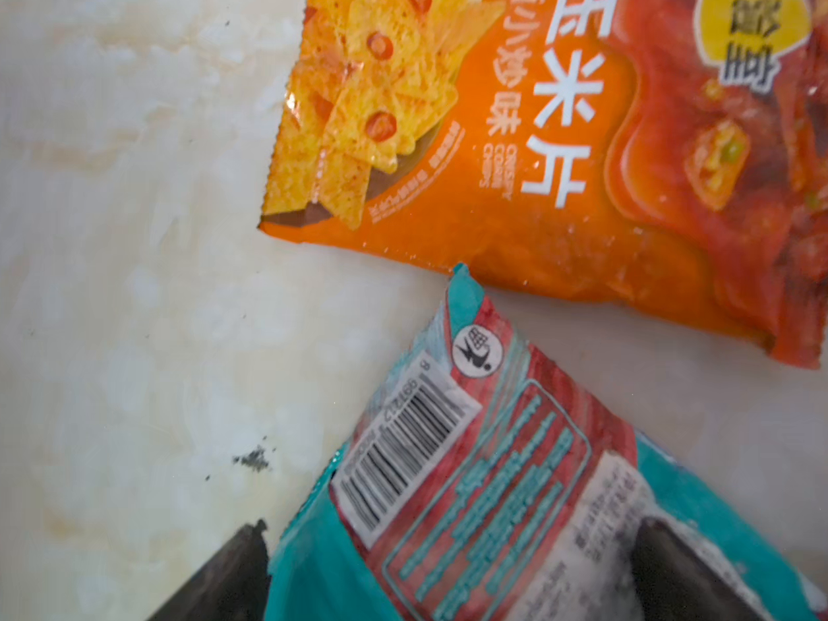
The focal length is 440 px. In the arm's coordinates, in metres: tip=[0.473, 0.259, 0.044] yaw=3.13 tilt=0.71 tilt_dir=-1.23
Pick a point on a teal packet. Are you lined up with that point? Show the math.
Teal packet: pixel (517, 480)
Going straight down, the gripper lands at: (442, 545)
Offset right in the picture ≈ 0.017 m
Offset up in the picture ≈ 0.015 m
Picture right, in the arm's axes = (cos(yaw), sin(yaw)) = (cos(3.13), sin(3.13)) = (-1.000, 0.012)
Picture up, in the arm's axes = (-sin(yaw), cos(yaw)) = (-0.012, -1.000)
Move = offset right × picture right + offset up × picture up = 0.017 × (-1.000, 0.012) + 0.015 × (-0.012, -1.000) = (-0.017, -0.015) m
Goal = tip + move = (0.473, 0.259) + (-0.017, -0.015) = (0.456, 0.244) m
Distance to move = √((-0.017)² + (-0.015)²) = 0.023 m
Lined up (within 0.02 m)? 0.023 ≥ 0.02, so no
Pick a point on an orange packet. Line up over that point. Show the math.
Orange packet: pixel (552, 123)
Going straight down, the gripper lands at: (442, 545)
Offset right in the picture ≈ 0.027 m
Offset up in the picture ≈ 0.091 m
Picture right, in the arm's axes = (cos(yaw), sin(yaw)) = (cos(3.13), sin(3.13)) = (-1.000, 0.012)
Picture up, in the arm's axes = (-sin(yaw), cos(yaw)) = (-0.012, -1.000)
Move = offset right × picture right + offset up × picture up = 0.027 × (-1.000, 0.012) + 0.091 × (-0.012, -1.000) = (-0.028, -0.091) m
Goal = tip + move = (0.473, 0.259) + (-0.028, -0.091) = (0.445, 0.168) m
Distance to move = √((-0.028)² + (-0.091)²) = 0.095 m
Lined up before moving (within 0.02 m)? 0.095 ≥ 0.02, so no
